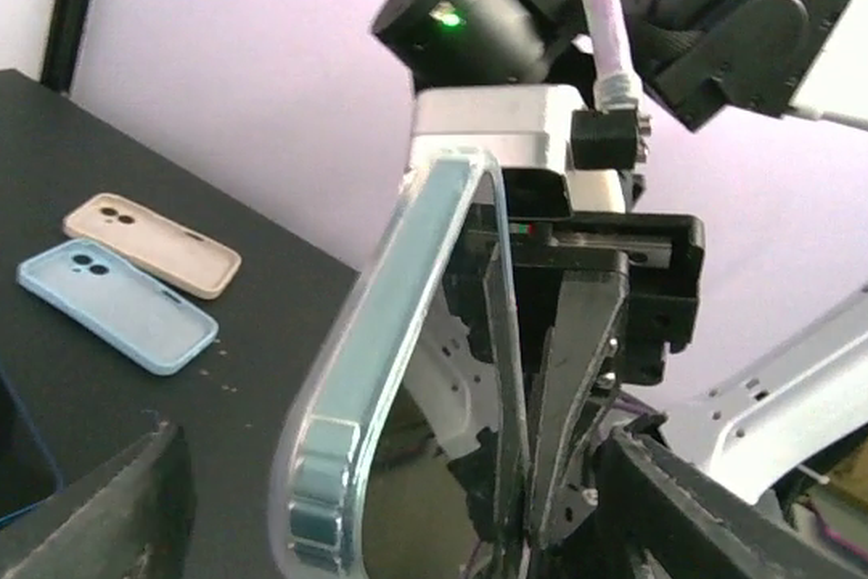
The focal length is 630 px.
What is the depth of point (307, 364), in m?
0.560
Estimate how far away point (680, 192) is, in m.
0.665
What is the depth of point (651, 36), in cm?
25.0
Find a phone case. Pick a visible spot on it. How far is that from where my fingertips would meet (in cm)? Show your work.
Where the fingertips would meet: pixel (396, 468), depth ≈ 9.6 cm
Phone case: pixel (77, 277), depth ≈ 51.8 cm
Forward = object depth − fingertip depth = 51.8 − 9.6 = 42.2 cm
Right of the fingertips ≈ -26.1 cm
Down from the fingertips ≈ -1.1 cm
Straight-line distance = √(forward² + right² + down²) = √(42.2² + (-26.1)² + (-1.1)²) = 49.6 cm
